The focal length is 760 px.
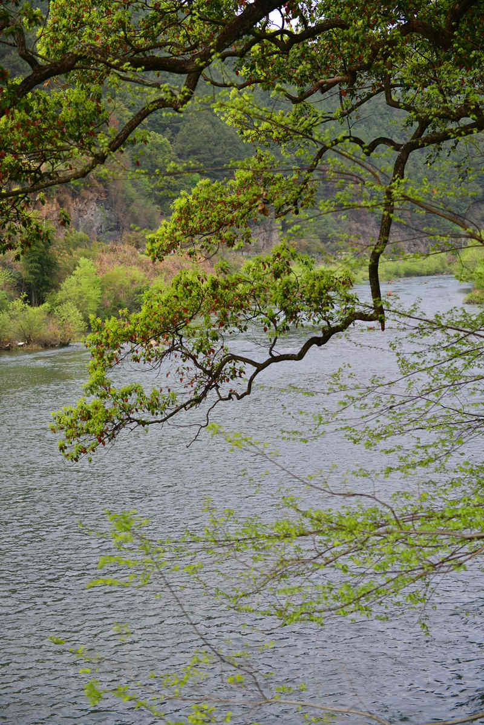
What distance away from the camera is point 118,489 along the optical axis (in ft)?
63.3

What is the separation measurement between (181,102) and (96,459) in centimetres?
1482

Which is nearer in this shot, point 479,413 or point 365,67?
point 365,67

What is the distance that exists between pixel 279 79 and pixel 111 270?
152ft

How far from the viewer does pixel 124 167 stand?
846 cm

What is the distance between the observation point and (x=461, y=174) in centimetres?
1129

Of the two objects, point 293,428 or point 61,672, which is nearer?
point 61,672

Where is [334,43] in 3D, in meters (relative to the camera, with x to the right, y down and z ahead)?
(1.34, -4.65, 11.14)

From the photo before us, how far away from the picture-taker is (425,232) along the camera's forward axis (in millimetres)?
7574

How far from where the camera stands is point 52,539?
16.2 metres

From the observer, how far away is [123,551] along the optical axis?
15094mm

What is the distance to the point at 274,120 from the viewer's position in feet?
30.1

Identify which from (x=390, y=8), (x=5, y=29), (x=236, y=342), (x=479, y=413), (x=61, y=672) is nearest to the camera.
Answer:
(x=5, y=29)

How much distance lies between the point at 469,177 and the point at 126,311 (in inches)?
229

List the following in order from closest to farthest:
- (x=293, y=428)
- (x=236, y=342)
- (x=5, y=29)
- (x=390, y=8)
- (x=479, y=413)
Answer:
(x=5, y=29) → (x=390, y=8) → (x=479, y=413) → (x=293, y=428) → (x=236, y=342)

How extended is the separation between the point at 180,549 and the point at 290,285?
3.90m

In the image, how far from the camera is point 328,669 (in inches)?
432

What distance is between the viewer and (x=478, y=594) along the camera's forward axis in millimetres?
12914

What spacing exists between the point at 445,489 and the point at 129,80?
20.5 feet

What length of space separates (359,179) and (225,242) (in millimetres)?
3918

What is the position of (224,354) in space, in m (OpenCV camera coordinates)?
(-0.27, -0.12, 11.81)

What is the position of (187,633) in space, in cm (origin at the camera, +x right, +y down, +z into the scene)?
(-87, 435, 1229)

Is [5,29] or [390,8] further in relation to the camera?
[390,8]
